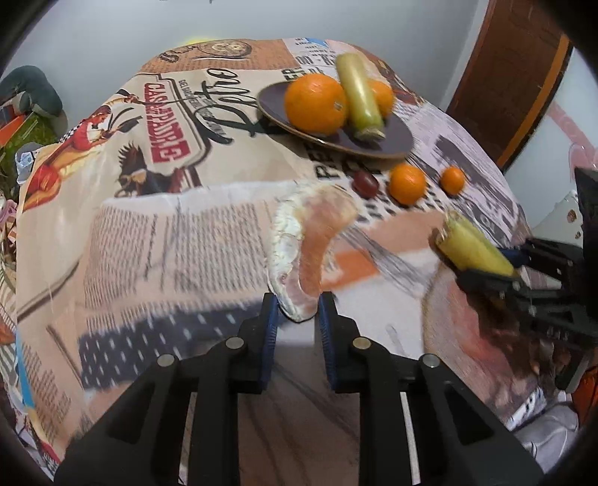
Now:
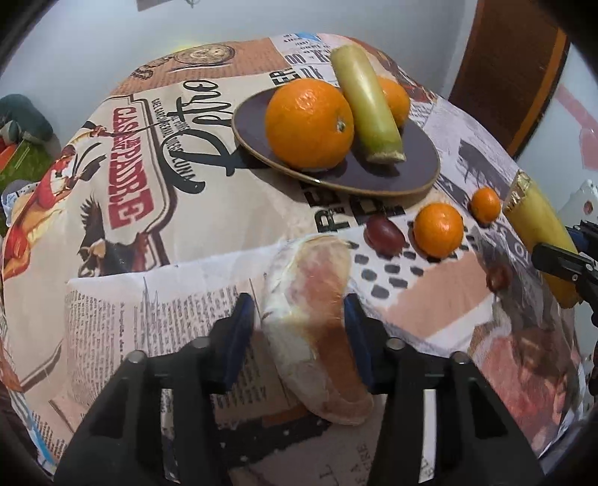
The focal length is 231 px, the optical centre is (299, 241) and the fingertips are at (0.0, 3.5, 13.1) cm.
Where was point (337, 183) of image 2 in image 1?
[335, 145]
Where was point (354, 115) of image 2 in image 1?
[348, 103]
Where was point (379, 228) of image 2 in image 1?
[360, 177]
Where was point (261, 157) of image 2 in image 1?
[281, 124]
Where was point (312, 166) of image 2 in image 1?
[316, 133]
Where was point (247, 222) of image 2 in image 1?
[266, 166]
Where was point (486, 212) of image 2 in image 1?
[453, 185]
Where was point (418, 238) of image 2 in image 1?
[391, 188]
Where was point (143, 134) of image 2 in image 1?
[174, 105]
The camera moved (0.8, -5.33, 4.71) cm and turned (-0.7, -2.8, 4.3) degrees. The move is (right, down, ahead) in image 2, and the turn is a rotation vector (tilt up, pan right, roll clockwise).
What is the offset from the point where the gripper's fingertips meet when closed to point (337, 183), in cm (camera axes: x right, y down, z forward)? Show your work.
Same point in image 1: (335, 145)
Lens distortion: too large to triangulate
Depth ≈ 14.0 cm
Right of the camera = (x - centre x) · depth / focal length = (337 - 299) · 14.0 / 231 = 2.3 cm
Down from the camera = (y - centre y) · depth / focal length = (183 - 241) · 14.0 / 231 = -3.5 cm
From the fingertips = (right, down, depth) - fingertips = (2.3, -3.5, 14.0) - (0.0, 3.5, 13.1) = (2.3, -7.0, 0.9) cm
Between the fingers? no
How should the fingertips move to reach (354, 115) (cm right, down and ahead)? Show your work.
Same point in image 1: (348, 103)
Lens distortion: too large to triangulate
Depth ≈ 15.6 cm
Right of the camera ≈ 4.2 cm
Down from the camera ≈ -9.7 cm
From the fingertips = (right, down, depth) - fingertips = (4.2, -9.7, 15.6) - (0.0, 3.5, 13.1) = (4.2, -13.2, 2.5) cm
Between the fingers? no
